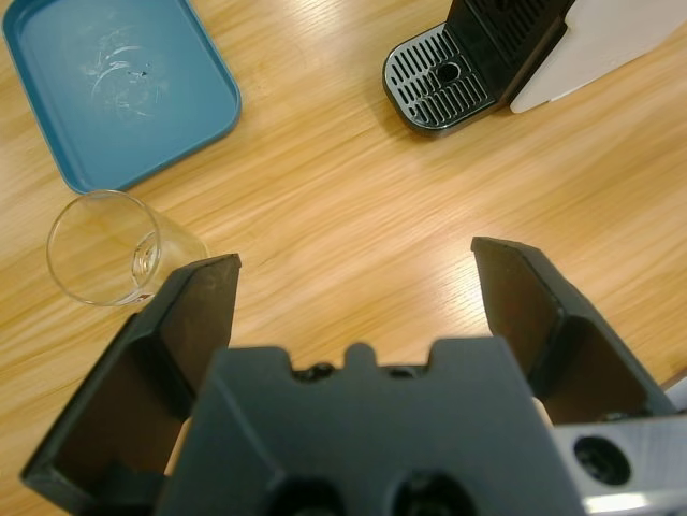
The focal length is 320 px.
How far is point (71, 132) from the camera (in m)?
0.282
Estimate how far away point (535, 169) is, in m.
0.286
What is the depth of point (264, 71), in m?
0.291
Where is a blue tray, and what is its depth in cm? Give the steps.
Pixel: (119, 87)
Edge pixels: (33, 111), (205, 32)
Span in pixels = sqrt((205 - 33)^2 + (111 - 32)^2) = 189 px
Actual span ≈ 17.2 cm
Distance from the camera = focal length * actual span / span in pixels = 320 * 17.2 / 189 = 29.1 cm
